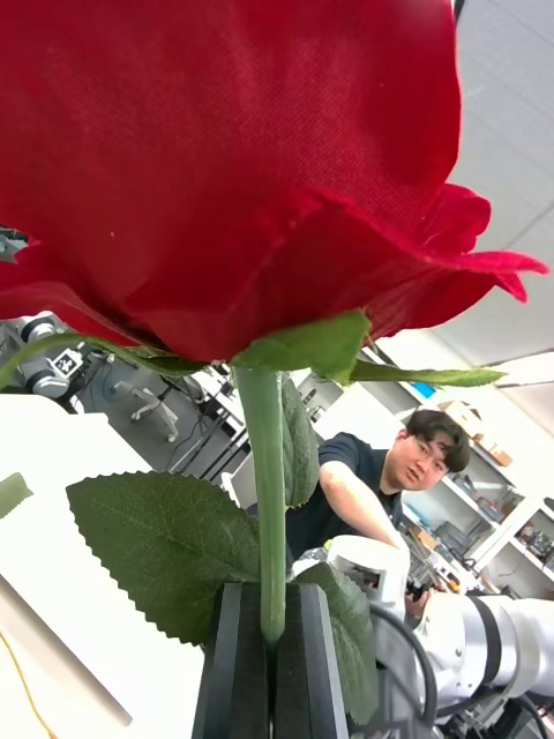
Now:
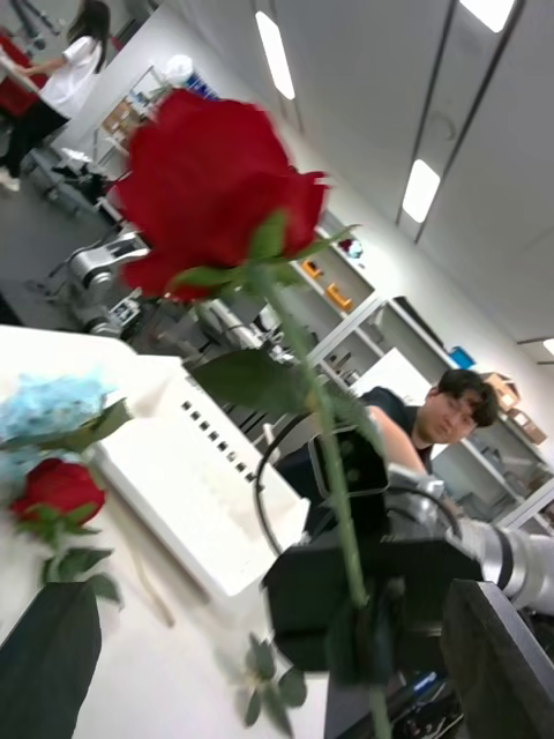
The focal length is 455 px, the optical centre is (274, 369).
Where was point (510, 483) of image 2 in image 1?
[484, 508]
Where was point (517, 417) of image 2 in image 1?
[483, 441]
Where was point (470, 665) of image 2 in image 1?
on the gripper
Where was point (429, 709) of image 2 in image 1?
out of view
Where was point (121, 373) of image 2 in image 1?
[24, 440]
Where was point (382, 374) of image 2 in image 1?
[346, 409]
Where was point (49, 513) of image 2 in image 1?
out of view
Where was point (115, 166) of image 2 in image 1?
hidden
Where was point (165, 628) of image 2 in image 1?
out of view
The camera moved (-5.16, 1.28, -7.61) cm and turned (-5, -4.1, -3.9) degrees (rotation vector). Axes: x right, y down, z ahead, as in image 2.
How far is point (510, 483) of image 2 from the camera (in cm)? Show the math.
In image 1: (484, 508)
Lens distortion: small
Corrected for the turn = (484, 508) rotated by (5, 4.1, 3.9) degrees = (510, 485)
Parallax in y = 485 − 483 = 2 px, too small to triangulate
Depth by eye ≈ 508.8 cm
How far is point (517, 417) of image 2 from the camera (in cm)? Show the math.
In image 1: (483, 441)
Lens distortion: small
Corrected for the turn = (483, 441) rotated by (5, 4.1, 3.9) degrees = (517, 418)
Parallax in y = 418 − 417 = 1 px, too small to triangulate
Depth by eye ≈ 509.2 cm
